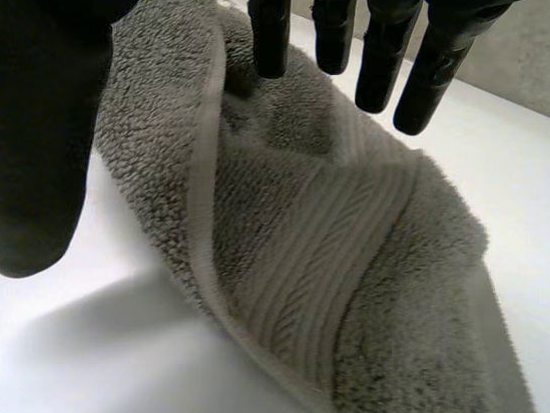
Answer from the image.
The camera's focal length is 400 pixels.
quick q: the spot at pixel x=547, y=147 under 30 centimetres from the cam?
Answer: no
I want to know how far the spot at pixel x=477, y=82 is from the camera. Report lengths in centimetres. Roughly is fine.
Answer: 65 centimetres
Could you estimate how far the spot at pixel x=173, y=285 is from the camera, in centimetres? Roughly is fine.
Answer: 29 centimetres
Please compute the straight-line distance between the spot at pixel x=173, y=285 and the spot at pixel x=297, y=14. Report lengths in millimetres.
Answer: 700 millimetres
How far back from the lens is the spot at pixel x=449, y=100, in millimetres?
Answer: 575 millimetres
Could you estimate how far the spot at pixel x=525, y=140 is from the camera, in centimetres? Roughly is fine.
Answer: 52 centimetres
